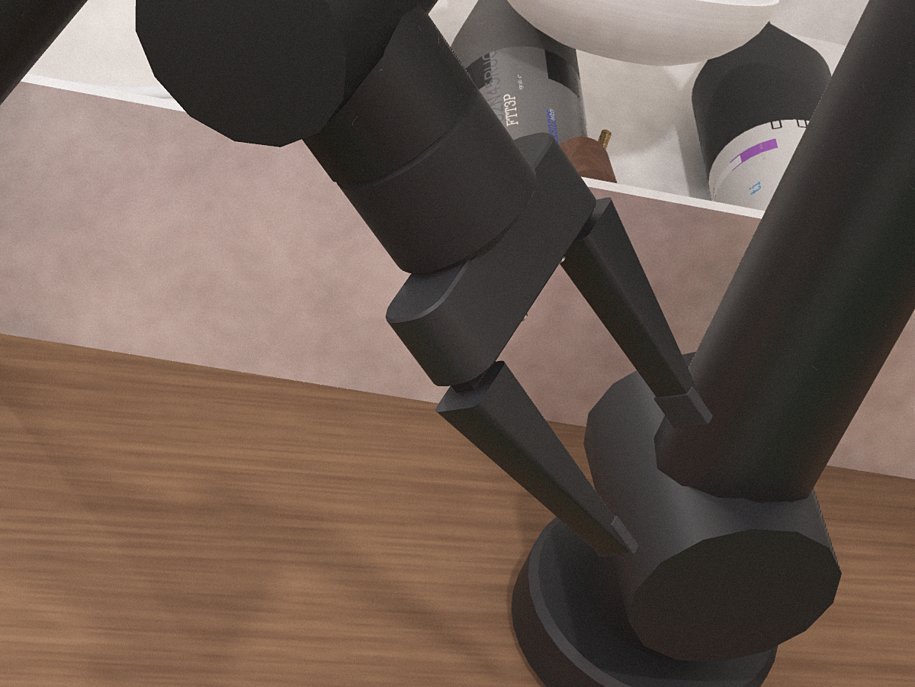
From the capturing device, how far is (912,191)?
106.6 centimetres

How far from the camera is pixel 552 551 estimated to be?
130.9 centimetres

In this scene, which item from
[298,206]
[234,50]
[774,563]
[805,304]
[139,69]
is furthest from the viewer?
[139,69]

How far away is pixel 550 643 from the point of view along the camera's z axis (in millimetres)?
1276

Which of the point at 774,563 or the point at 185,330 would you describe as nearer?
the point at 774,563

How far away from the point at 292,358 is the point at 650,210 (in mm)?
209

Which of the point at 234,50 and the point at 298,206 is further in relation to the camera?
the point at 298,206

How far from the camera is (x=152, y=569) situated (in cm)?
126.8

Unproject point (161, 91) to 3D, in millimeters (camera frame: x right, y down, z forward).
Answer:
(-156, -132, 1367)

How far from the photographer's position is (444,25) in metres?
1.64

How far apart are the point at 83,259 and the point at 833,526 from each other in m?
0.44

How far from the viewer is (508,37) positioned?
1.50 metres

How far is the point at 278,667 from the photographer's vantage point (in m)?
1.25

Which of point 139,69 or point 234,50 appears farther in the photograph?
point 139,69

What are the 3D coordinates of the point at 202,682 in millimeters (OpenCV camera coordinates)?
(-121, 161, 1230)

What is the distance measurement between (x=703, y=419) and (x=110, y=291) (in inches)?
14.78

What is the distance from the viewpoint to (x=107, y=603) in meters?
1.25

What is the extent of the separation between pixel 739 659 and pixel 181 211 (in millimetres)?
357

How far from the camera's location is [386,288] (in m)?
1.34

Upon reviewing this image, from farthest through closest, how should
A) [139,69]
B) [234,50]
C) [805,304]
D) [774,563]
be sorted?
1. [139,69]
2. [774,563]
3. [805,304]
4. [234,50]

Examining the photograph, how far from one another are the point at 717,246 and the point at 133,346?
30.9cm

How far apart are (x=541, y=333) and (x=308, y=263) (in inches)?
5.32

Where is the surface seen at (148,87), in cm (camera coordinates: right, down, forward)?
(-16.3, -13.5, 136.8)
